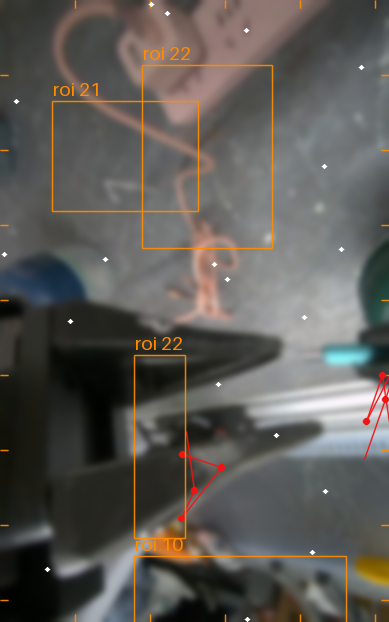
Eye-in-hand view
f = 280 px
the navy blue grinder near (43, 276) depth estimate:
13.0 inches
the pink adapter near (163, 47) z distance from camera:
8.1 inches
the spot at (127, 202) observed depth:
14.0 inches
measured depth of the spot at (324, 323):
12.1 inches
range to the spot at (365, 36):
8.4 inches
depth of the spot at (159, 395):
5.1 inches
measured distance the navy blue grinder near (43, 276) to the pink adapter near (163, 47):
9.0 inches
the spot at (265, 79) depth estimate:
9.7 inches
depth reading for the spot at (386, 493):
14.5 inches
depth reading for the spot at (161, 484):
3.0 inches
